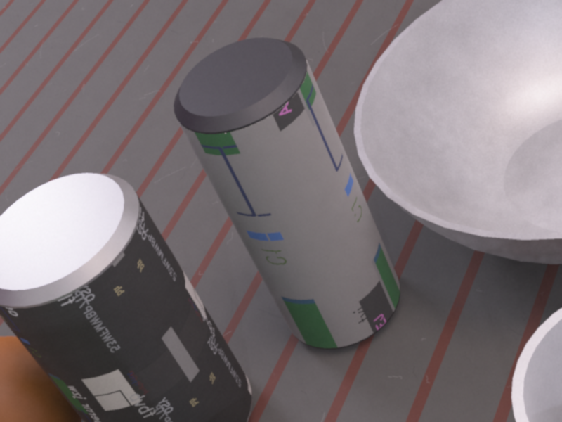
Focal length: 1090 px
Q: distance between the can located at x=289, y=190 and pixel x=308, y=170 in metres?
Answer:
0.010 m
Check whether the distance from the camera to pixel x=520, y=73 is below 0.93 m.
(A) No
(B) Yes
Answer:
(B) Yes
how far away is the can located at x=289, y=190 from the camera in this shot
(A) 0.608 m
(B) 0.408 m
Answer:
(B) 0.408 m
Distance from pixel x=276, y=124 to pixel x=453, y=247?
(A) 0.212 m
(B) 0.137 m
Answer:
(B) 0.137 m
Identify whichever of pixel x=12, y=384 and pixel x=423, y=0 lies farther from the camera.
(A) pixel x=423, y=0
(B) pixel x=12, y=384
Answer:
(A) pixel x=423, y=0
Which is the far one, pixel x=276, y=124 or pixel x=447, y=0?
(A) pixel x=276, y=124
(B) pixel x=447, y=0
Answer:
(B) pixel x=447, y=0
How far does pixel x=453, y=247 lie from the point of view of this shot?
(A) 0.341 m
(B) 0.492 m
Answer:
(B) 0.492 m
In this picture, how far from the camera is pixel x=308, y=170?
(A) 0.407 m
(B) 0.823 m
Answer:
(A) 0.407 m
